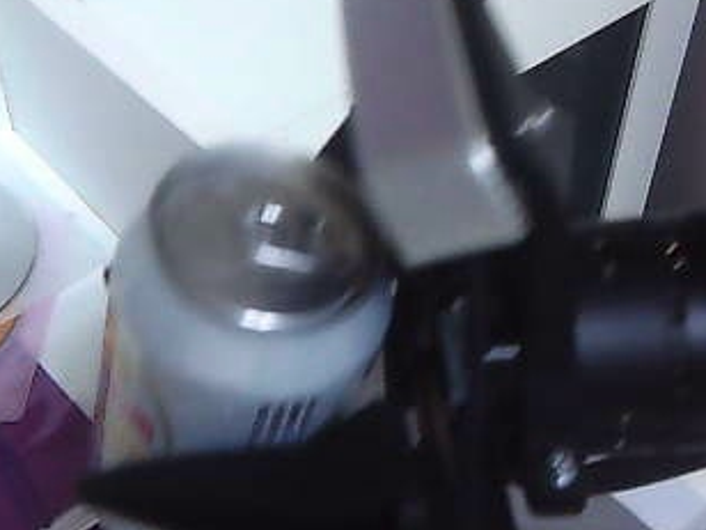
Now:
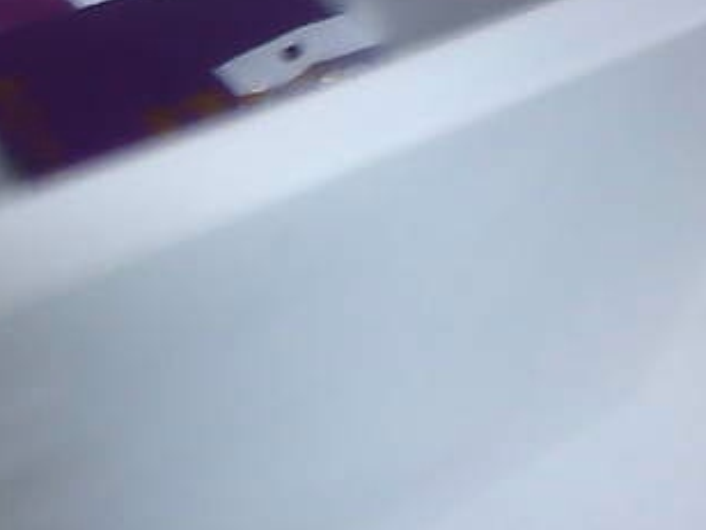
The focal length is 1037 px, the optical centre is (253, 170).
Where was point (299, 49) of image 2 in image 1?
hidden
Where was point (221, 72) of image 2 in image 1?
out of view
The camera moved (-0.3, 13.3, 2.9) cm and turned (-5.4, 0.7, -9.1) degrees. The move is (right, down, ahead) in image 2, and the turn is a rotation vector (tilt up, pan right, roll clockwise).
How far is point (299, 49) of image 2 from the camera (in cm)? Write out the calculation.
Same point in image 1: hidden, so can't triangulate
Depth ≈ 34.9 cm
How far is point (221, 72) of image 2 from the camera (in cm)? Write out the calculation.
Same point in image 1: out of view, so can't triangulate
Depth ≈ 34.1 cm
